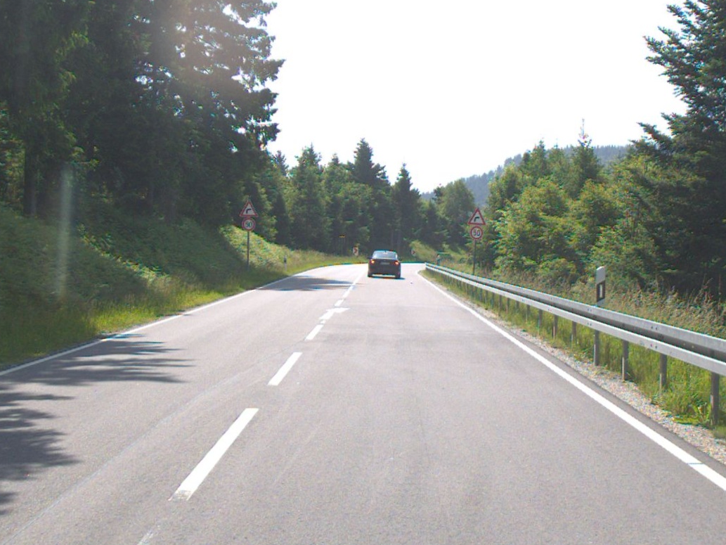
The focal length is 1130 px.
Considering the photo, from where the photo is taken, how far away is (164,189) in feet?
171

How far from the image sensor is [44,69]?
89.1ft

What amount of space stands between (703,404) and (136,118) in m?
41.9

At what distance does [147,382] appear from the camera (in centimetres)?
1313

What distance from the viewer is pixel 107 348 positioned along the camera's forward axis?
18.1 metres

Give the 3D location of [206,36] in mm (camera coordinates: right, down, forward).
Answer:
(-8765, -12622, 63996)

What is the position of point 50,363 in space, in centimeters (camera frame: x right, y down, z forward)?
(-424, 118, 1563)

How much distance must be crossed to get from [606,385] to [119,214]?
125ft

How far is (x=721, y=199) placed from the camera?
110ft

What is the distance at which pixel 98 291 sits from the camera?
28985 mm

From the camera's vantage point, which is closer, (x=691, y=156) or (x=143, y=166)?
(x=691, y=156)

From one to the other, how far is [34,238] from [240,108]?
35.1 meters

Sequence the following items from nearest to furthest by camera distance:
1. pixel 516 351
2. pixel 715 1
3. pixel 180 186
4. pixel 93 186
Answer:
pixel 516 351 → pixel 715 1 → pixel 93 186 → pixel 180 186

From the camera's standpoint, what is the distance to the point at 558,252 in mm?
59077

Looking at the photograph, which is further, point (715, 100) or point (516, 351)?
point (715, 100)

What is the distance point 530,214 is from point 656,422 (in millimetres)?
49464

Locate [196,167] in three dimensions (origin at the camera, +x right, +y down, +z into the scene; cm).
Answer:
(-790, -478, 5423)

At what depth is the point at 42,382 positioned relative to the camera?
13458mm

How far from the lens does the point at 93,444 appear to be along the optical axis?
29.5 ft

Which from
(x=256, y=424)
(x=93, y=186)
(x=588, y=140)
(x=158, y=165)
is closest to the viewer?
(x=256, y=424)

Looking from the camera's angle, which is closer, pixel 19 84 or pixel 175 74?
pixel 19 84

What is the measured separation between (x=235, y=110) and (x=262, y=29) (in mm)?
4710

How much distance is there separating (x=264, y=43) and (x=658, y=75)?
112 feet
